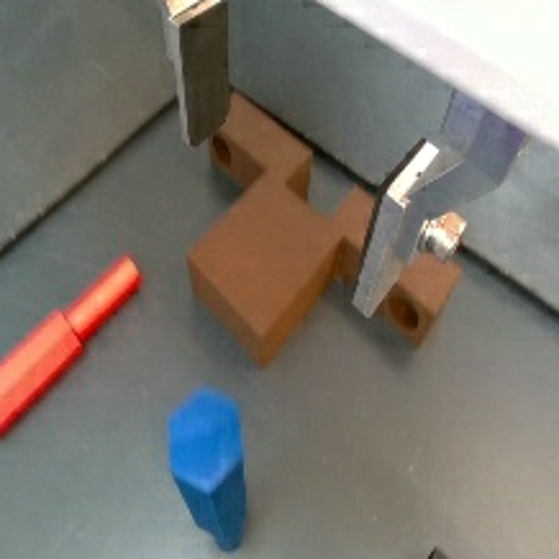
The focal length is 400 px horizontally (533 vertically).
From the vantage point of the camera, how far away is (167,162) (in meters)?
0.30

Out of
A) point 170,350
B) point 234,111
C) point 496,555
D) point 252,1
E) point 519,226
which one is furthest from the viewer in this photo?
point 252,1

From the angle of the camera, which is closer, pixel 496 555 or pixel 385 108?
pixel 496 555

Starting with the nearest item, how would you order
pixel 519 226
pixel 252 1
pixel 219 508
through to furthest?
pixel 219 508
pixel 519 226
pixel 252 1

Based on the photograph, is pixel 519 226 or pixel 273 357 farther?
pixel 519 226

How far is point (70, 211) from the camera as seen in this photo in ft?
0.91

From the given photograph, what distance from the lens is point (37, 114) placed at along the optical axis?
26.3 centimetres

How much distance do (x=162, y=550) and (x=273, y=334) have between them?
3.76 inches

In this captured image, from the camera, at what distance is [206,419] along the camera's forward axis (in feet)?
0.37

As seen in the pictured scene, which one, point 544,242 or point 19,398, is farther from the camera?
point 544,242

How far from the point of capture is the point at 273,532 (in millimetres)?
193

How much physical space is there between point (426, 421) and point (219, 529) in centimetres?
13.1

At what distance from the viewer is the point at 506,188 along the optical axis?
0.26 m

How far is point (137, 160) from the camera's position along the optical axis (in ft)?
0.99

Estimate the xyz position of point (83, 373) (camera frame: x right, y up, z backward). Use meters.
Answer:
(-0.113, -0.041, -0.224)

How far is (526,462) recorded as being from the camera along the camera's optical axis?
216 mm

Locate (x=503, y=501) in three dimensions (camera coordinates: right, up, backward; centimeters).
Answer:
(11.1, -8.3, -20.6)

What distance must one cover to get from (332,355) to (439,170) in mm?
141

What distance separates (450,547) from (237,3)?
0.32m

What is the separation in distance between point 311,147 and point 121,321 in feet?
0.57

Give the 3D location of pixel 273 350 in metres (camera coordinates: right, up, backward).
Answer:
(-0.004, -0.030, -0.229)

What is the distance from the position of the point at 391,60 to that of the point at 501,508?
21.7 cm

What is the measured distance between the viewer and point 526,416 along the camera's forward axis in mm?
227
